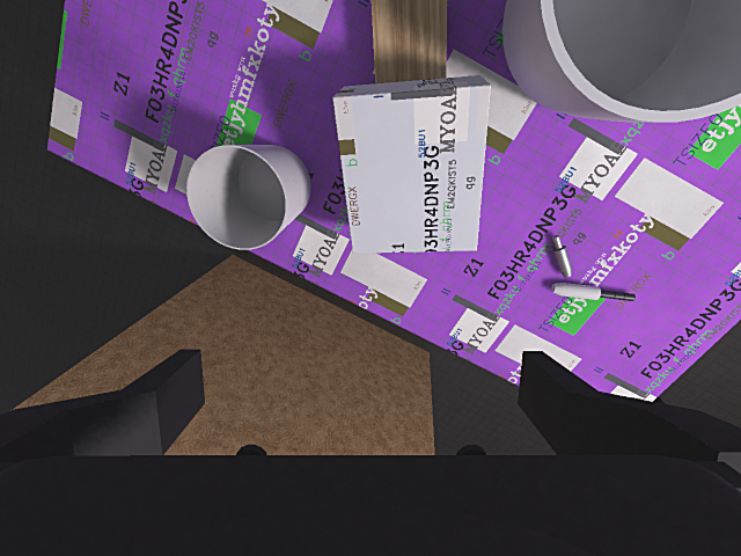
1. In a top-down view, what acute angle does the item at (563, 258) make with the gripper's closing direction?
~64°
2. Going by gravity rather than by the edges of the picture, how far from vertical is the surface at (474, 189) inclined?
~77°
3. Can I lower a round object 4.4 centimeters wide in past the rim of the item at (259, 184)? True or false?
true
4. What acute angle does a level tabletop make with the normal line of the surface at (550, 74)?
~1°
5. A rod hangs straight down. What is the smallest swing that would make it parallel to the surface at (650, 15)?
~90°
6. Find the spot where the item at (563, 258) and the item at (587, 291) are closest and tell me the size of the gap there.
~0.6 centimeters
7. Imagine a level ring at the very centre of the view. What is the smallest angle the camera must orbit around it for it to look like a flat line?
~67°
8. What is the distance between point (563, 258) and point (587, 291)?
~3.6 centimeters
